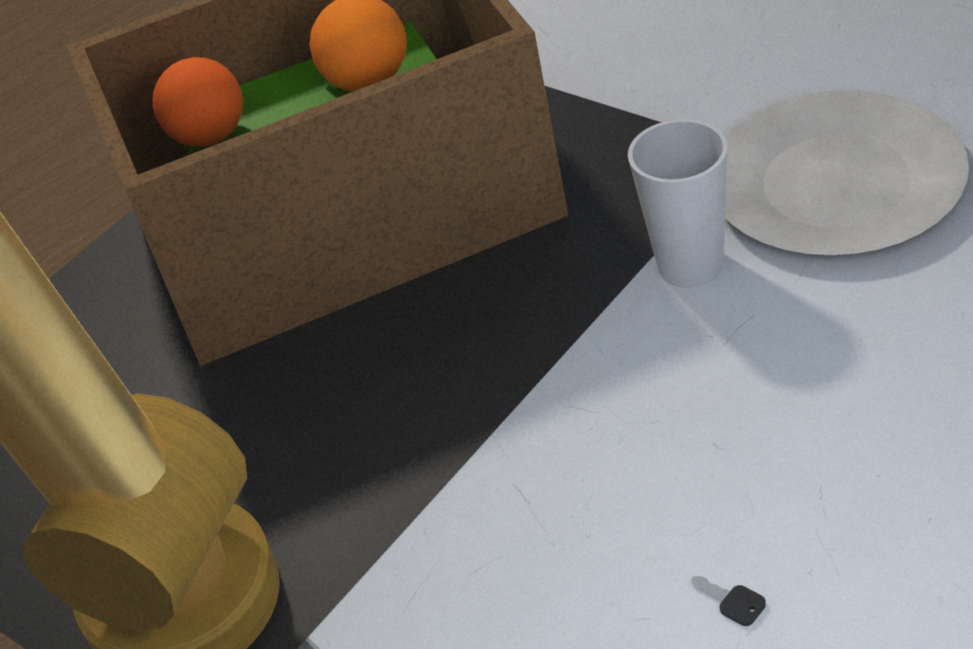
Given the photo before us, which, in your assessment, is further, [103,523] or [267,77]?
[267,77]

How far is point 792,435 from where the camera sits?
1.056 m

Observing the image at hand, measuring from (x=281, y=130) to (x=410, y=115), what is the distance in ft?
0.305

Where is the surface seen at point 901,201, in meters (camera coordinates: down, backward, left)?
(-0.090, -1.190, -0.302)

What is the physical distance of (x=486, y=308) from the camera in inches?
46.90

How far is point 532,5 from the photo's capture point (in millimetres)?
1463

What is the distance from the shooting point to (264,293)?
46.53 inches

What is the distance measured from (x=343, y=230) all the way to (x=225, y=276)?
90mm

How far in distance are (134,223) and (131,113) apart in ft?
0.350

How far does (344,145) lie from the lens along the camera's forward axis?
1.129m

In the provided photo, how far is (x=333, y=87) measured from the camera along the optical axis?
4.046 ft

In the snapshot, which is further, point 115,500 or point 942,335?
point 942,335

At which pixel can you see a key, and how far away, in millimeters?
(733,600), 969 millimeters

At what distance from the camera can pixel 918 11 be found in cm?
135.8

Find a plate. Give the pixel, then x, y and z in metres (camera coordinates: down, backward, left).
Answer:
[841,172], at (-0.114, -1.223, -0.267)

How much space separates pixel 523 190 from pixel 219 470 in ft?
1.176

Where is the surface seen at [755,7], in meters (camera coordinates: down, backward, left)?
(-0.272, -1.401, -0.231)

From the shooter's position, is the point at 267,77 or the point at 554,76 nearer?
the point at 267,77

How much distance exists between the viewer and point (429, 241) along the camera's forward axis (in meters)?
1.211
